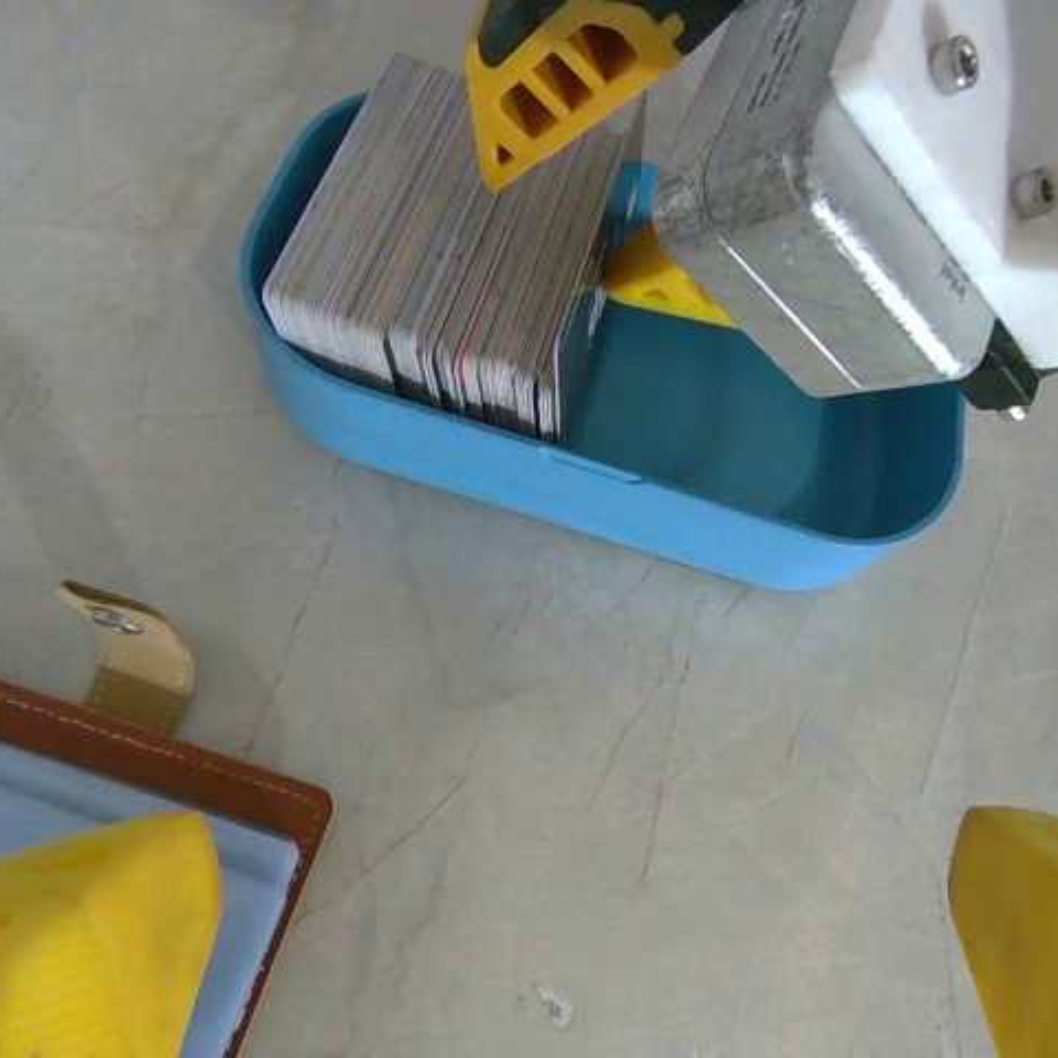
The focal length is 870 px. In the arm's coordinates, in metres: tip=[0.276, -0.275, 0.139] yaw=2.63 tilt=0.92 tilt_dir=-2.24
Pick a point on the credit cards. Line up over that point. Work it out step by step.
Credit cards: pixel (446, 243)
Going straight down, the gripper lands at: (472, 906)
Error right in the picture: about -0.019 m
Error up in the picture: about 0.137 m
Picture right, in the arm's axes = (cos(yaw), sin(yaw)) = (cos(2.63), sin(2.63)) = (-0.872, 0.490)
Picture up, in the arm's axes = (-sin(yaw), cos(yaw)) = (-0.490, -0.872)
Move = error right * picture right + error up * picture up = -0.019 * (-0.872, 0.490) + 0.137 * (-0.490, -0.872) = (-0.051, -0.129) m
Goal = tip + move = (0.276, -0.275) + (-0.051, -0.129) = (0.225, -0.404) m
Length of the move = sqrt((-0.051)^2 + (-0.129)^2) = 0.139 m
Lined up before the move (within 0.02 m)? 0.139 >= 0.02, so no
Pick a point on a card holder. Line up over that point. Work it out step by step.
Card holder: pixel (104, 728)
Going straight down, the gripper lands at: (472, 906)
Error right in the picture: about -0.084 m
Error up in the picture: about 0.035 m
Picture right, in the arm's axes = (cos(yaw), sin(yaw)) = (cos(2.63), sin(2.63)) = (-0.872, 0.490)
Picture up, in the arm's axes = (-sin(yaw), cos(yaw)) = (-0.490, -0.872)
Move = error right * picture right + error up * picture up = -0.084 * (-0.872, 0.490) + 0.035 * (-0.490, -0.872) = (0.056, -0.072) m
Goal = tip + move = (0.276, -0.275) + (0.056, -0.072) = (0.332, -0.347) m
Length of the move = sqrt(0.056^2 + (-0.072)^2) = 0.091 m
Lined up before the move (within 0.02 m)? 0.091 >= 0.02, so no
